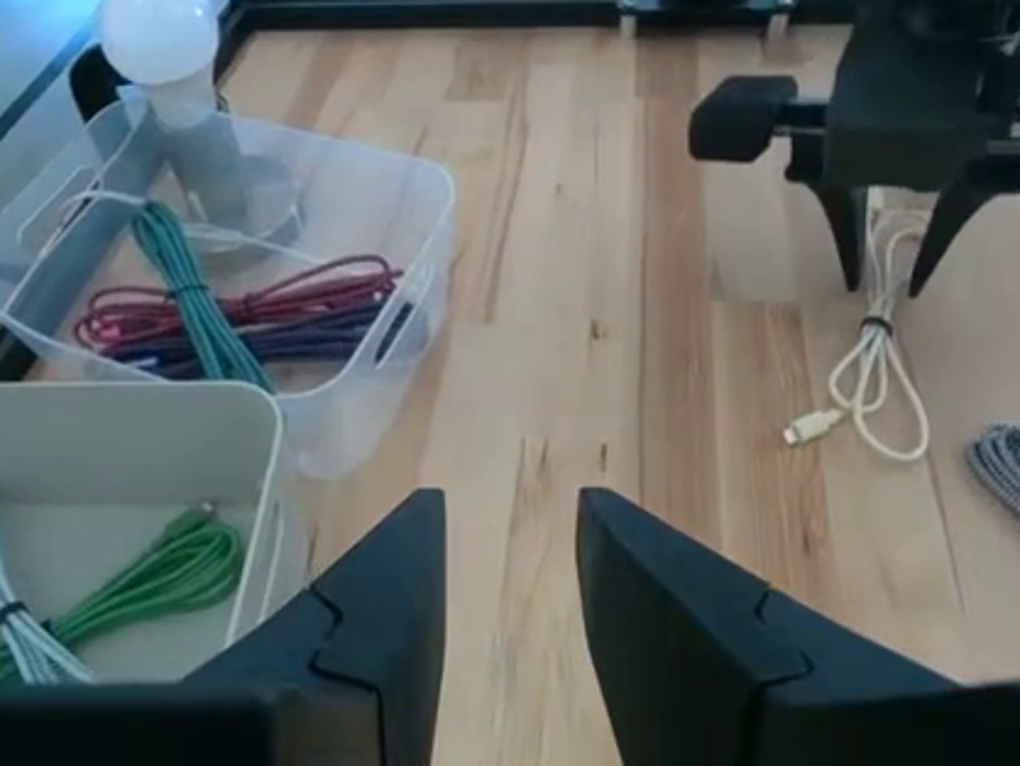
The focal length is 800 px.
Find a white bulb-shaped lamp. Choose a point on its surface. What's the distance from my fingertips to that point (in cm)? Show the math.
Where the fingertips would meet: at (516, 532), depth ≈ 11.0 cm
White bulb-shaped lamp: at (157, 15), depth ≈ 38.2 cm
Ahead = object depth - fingertip depth = 38.2 - 11.0 = 27.2 cm
Right of the fingertips ≈ -14.9 cm
Down from the fingertips ≈ -20.2 cm
Distance = √(ahead² + right² + down²) = √(27.2² + (-14.9)² + (-20.2)²) = 37.0 cm
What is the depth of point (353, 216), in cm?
42.4
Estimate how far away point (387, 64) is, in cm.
60.3
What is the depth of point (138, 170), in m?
0.436
